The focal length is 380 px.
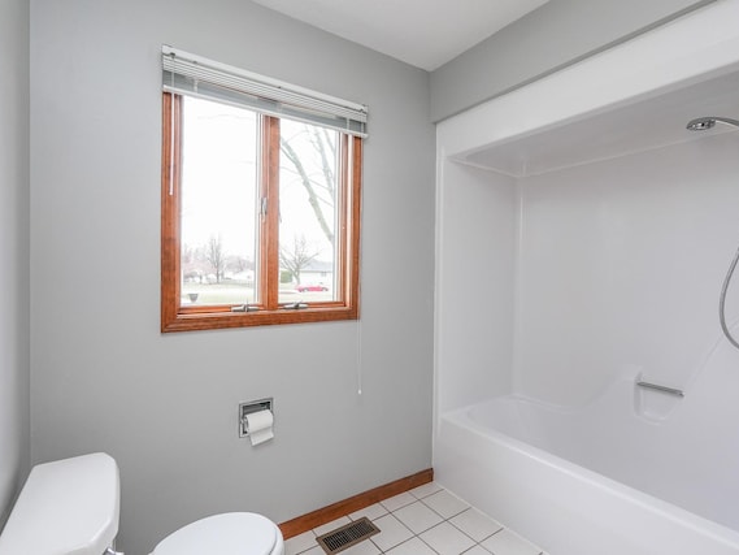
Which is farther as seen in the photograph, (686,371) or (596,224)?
(596,224)

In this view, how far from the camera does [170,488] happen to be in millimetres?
1581

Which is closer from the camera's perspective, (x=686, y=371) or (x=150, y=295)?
(x=150, y=295)

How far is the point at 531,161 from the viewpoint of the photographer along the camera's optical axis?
245 cm

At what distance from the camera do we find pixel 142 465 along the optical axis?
4.99 ft

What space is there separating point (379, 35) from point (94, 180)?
59.7 inches

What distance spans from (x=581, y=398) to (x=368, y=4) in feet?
8.25

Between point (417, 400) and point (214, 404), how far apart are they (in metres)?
1.21

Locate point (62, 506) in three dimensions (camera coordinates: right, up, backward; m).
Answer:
(-0.81, -0.61, -0.99)

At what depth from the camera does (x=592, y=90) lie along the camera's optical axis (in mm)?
1598

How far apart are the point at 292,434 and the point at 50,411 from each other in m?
0.99

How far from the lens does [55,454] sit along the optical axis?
1.36 metres

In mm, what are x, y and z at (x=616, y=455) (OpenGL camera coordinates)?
(1409, -1018, -2197)

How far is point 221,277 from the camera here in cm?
176

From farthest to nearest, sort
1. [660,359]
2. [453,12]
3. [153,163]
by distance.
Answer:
[660,359]
[453,12]
[153,163]

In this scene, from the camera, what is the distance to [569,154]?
2301 mm

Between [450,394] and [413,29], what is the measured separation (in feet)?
6.78

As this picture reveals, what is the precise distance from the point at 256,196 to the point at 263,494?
4.69 feet

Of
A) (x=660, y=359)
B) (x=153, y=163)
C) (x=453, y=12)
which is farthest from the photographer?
(x=660, y=359)

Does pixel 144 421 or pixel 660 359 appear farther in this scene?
pixel 660 359

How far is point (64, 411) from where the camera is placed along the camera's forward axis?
137cm

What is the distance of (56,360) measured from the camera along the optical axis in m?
1.36

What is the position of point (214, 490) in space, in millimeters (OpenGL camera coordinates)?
(-689, -949, -1681)
